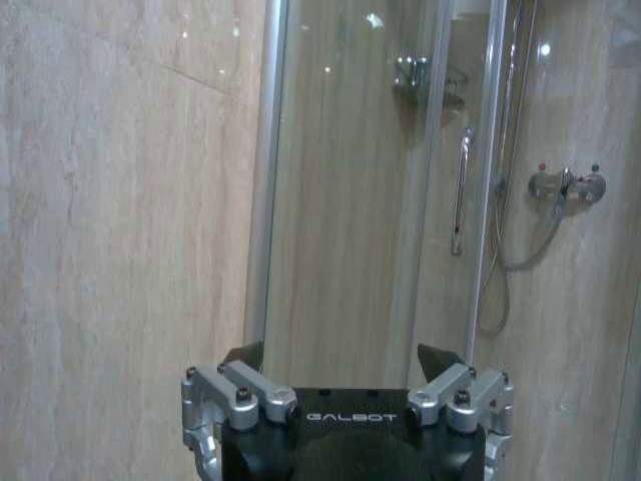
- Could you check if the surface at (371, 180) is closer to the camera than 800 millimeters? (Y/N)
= Y
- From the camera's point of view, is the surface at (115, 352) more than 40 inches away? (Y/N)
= N
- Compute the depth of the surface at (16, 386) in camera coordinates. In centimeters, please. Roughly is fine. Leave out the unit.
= 42
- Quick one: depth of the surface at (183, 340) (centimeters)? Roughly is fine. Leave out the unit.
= 60
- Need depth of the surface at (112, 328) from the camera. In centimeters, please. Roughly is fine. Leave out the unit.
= 50
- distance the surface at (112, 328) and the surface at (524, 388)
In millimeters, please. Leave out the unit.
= 1167
